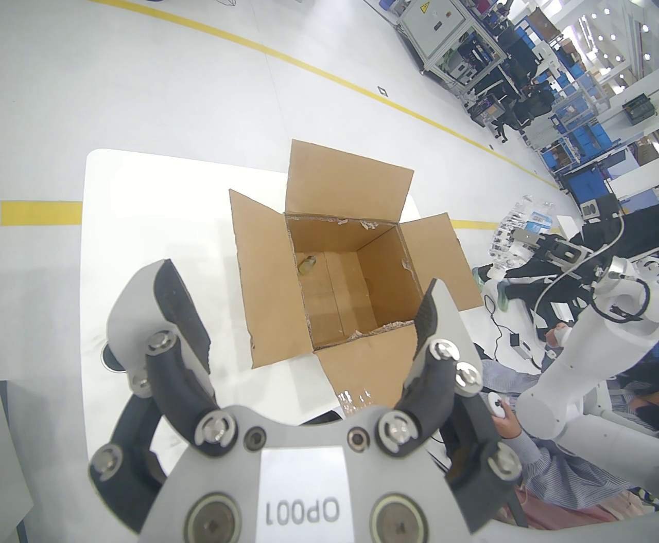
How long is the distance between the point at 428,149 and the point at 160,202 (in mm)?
3137

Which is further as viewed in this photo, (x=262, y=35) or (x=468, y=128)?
(x=468, y=128)

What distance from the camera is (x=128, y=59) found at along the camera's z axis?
1.218m

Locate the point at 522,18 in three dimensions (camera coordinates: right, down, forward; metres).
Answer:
(3.882, -4.633, 3.922)

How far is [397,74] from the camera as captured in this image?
316.1cm

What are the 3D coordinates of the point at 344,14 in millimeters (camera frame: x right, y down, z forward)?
(413, -3333, 3014)

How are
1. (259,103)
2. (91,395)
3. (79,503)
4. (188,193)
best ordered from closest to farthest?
1. (91,395)
2. (188,193)
3. (79,503)
4. (259,103)

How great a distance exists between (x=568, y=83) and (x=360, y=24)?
533.4cm

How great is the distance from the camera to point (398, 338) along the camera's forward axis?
0.437 m

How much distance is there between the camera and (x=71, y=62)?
3.436 ft

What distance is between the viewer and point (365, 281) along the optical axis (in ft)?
2.240

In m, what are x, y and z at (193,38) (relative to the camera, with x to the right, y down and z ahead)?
(-0.785, -1.511, 1.510)

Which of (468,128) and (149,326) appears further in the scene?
(468,128)

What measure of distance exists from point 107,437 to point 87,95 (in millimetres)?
1487

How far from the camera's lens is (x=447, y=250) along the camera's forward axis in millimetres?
560

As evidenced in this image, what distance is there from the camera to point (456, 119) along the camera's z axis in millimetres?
3834

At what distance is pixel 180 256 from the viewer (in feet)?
1.531

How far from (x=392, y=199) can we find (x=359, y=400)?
0.407 meters

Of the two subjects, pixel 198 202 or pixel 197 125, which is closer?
pixel 198 202

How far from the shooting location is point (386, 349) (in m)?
0.408

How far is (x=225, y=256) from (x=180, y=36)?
186.6cm

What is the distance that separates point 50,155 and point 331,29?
10.184 feet

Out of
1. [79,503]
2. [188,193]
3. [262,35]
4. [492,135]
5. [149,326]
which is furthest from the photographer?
[492,135]
